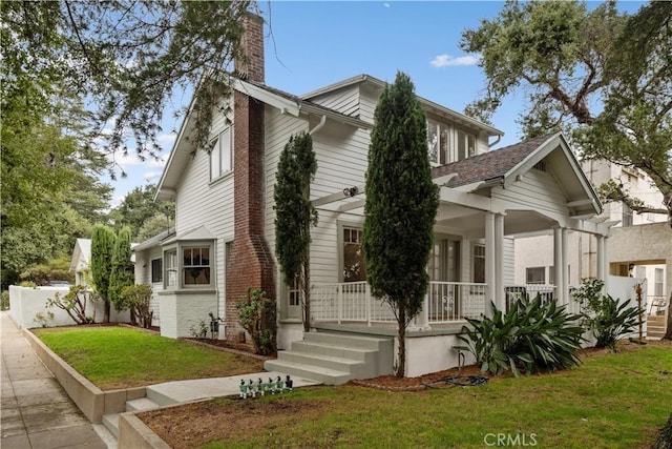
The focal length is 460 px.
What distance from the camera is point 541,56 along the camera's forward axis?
1541cm

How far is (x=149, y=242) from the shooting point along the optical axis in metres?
18.0

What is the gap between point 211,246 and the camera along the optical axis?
527 inches

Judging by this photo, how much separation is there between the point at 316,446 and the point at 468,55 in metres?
17.6

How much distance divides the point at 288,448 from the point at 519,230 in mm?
10362

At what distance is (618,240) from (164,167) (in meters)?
16.8

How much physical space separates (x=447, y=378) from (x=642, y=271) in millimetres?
17256

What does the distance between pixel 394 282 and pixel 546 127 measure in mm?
11909

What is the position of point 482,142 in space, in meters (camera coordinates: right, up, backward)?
(4.72, 2.64, -14.89)

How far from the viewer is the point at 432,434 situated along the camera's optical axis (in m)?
4.67

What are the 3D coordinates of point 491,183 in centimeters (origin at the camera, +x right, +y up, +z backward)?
(294, 77, -872)

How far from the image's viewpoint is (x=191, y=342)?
11969 mm

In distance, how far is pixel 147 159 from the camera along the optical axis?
260 inches

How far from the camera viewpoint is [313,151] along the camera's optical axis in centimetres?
1029

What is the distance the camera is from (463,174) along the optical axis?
390 inches

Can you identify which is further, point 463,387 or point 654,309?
point 654,309

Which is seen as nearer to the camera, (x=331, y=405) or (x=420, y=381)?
(x=331, y=405)

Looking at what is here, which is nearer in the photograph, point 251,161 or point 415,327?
point 415,327

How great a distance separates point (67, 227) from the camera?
1314 inches

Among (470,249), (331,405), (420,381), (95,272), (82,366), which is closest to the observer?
(331,405)

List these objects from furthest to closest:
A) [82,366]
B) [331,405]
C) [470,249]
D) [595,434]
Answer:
[470,249] → [82,366] → [331,405] → [595,434]

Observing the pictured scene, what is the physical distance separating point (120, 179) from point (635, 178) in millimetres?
18783

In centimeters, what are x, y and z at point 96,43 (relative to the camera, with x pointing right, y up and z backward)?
(-303, 228, -585)
